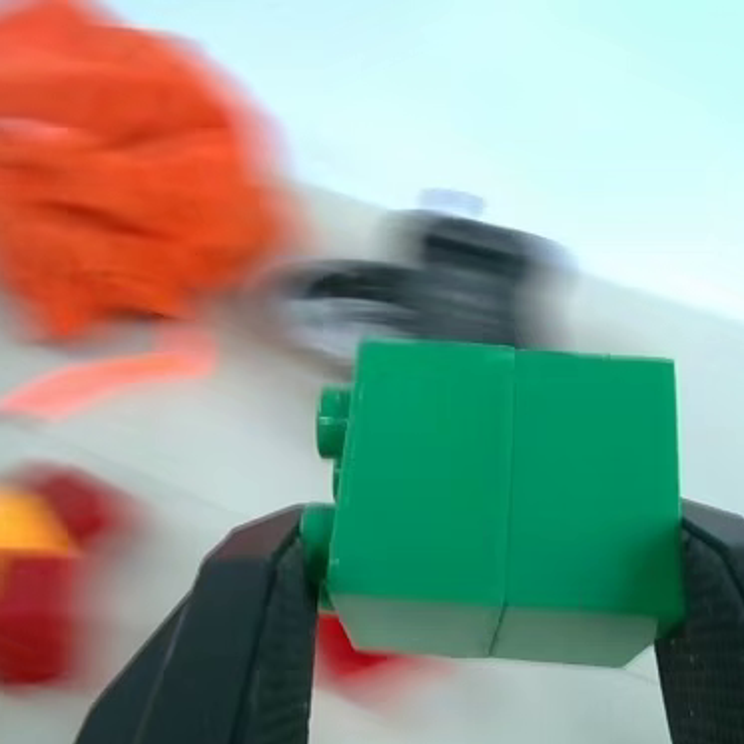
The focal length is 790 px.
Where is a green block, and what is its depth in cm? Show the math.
Position in the image: (499, 501)
Endpoints: (333, 492), (682, 515)
Size in pixels = sqrt((682 - 333)^2 + (515 - 492)^2) = 350 px
Real size: about 4.0 cm
Depth = focal length * real size / size in pixels = 790 * 4.0 / 350 = 9.0 cm
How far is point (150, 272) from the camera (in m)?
0.41
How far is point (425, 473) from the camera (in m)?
0.09
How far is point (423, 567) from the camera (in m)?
0.09
